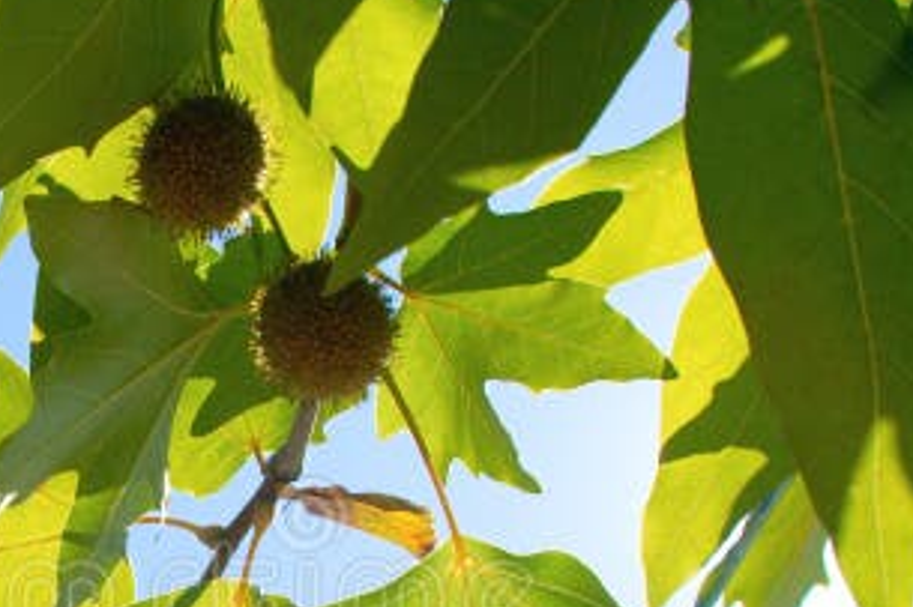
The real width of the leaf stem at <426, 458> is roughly two millimetres.
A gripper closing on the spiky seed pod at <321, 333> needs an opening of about twenty-six millimetres.
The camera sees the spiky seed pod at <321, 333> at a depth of four hundred twelve millimetres.
